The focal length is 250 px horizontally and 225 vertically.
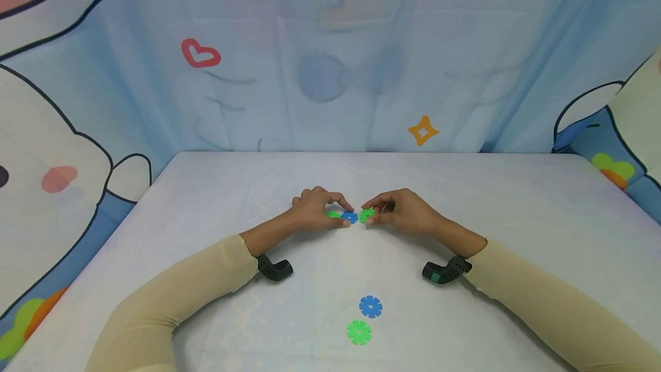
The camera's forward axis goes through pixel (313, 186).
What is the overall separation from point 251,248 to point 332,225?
0.145 meters

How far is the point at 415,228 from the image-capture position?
0.402m

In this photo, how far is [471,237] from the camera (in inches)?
14.15

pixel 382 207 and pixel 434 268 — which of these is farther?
pixel 382 207

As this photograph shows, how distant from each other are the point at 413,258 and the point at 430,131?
0.325 m

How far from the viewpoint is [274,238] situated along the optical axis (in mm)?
396

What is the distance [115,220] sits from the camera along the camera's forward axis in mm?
503

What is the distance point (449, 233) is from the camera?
0.372 meters

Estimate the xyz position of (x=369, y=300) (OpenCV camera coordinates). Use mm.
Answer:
(83, 189, 378)

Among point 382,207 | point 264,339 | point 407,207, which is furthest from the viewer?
point 382,207

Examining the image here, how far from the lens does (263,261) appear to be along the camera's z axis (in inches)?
15.36

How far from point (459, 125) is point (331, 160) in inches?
11.80

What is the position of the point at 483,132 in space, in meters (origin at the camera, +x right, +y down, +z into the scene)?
(0.396, -0.138, 0.587)

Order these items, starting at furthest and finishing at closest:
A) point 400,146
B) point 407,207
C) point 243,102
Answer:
1. point 400,146
2. point 243,102
3. point 407,207

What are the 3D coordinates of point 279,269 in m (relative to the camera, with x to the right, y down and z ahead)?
(-0.052, 0.144, 0.396)

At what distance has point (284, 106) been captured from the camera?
0.560 metres

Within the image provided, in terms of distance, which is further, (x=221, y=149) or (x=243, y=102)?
(x=221, y=149)

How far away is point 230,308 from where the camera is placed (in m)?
0.383

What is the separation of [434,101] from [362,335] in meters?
0.492

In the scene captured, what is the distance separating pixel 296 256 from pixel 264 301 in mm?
93

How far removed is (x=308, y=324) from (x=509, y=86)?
0.605m

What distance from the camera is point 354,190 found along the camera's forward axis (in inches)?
21.62

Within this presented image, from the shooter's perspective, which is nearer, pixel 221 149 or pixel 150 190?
pixel 150 190
